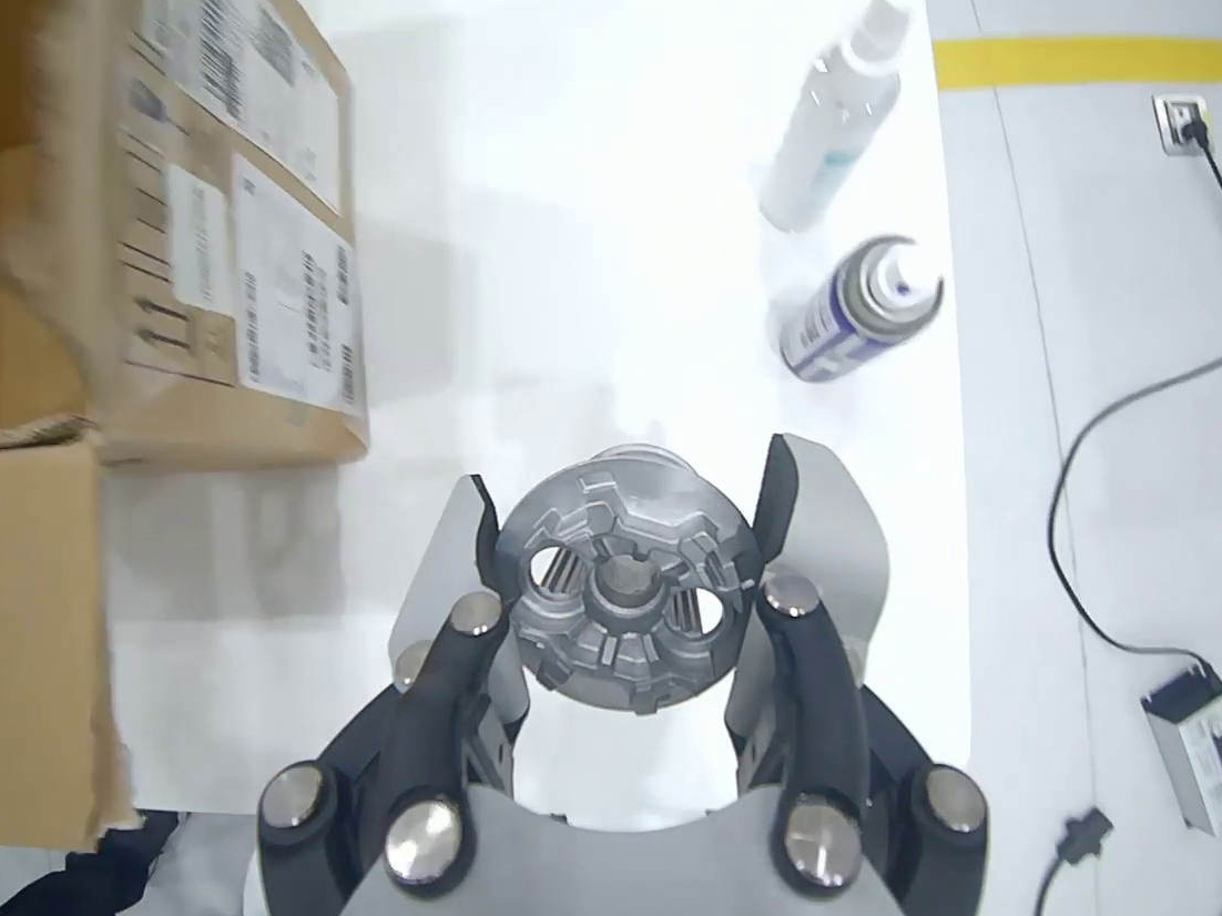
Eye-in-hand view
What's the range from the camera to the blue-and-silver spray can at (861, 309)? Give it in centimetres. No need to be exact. ~22 centimetres
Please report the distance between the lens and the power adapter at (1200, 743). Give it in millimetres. ~770 millimetres
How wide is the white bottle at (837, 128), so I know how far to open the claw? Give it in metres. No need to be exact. ~0.04 metres
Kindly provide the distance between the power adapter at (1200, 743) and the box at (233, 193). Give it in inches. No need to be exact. ~51 inches
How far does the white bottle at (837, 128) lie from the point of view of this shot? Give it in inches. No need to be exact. ~9 inches
